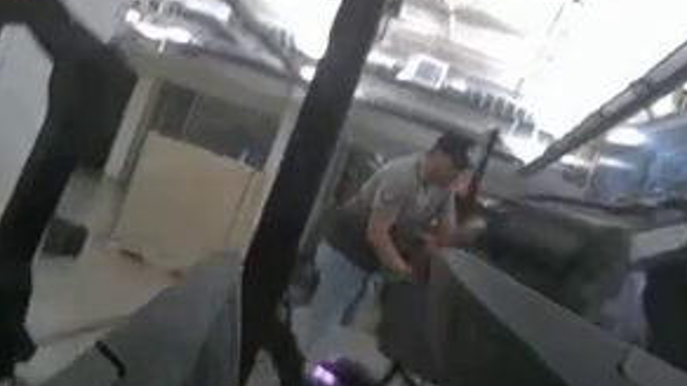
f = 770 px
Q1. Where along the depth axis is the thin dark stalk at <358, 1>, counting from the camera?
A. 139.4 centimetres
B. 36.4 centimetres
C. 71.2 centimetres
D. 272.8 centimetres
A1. C. 71.2 centimetres

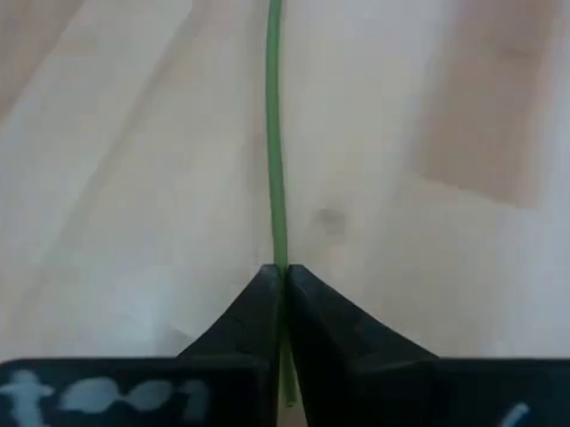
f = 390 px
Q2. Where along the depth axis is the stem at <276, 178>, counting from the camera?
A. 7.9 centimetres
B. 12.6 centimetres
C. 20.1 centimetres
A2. B. 12.6 centimetres

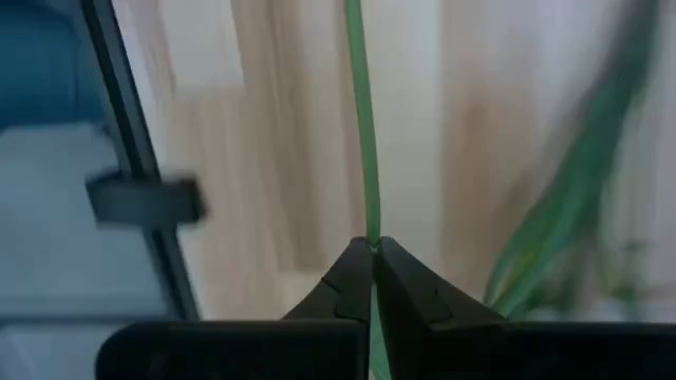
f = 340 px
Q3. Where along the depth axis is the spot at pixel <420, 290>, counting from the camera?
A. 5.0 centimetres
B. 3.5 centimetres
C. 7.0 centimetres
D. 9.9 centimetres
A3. C. 7.0 centimetres

